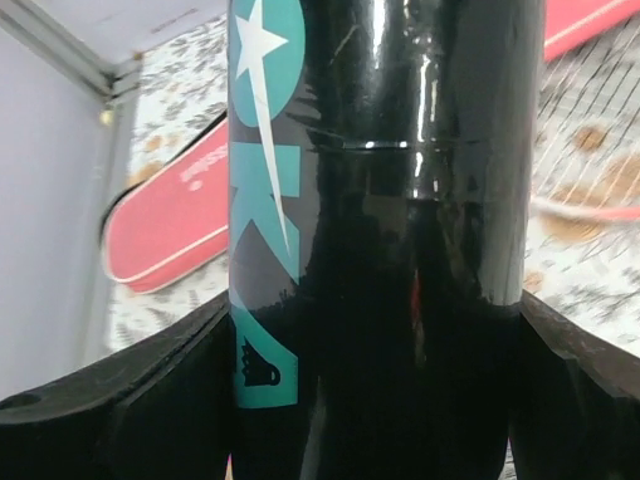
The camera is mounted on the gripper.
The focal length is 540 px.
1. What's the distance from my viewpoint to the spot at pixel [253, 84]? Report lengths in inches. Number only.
3.9
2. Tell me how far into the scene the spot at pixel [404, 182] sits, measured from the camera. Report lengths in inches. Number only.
3.5
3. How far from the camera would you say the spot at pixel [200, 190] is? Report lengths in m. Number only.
0.457
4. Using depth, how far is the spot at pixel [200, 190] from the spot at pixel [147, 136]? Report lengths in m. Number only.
0.151
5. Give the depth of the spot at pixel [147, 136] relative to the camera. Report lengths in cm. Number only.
57.0
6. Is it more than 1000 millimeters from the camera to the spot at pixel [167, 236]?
no
